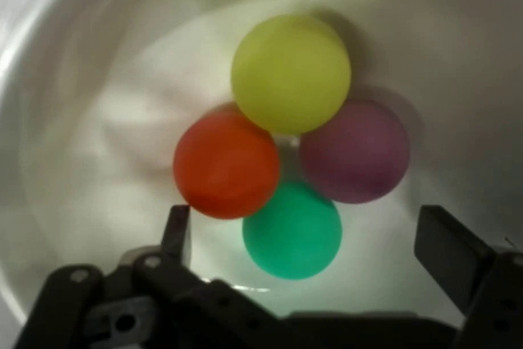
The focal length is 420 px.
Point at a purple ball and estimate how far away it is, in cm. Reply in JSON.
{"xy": [354, 151], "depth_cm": 14.8}
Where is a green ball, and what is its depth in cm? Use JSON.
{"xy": [291, 231], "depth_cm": 15.8}
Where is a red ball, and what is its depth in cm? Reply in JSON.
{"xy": [226, 162], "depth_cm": 14.1}
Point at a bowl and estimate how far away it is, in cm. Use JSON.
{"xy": [499, 67], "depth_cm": 13.4}
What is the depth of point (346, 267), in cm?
18.7
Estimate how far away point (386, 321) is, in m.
0.094
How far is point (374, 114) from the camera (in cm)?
15.2
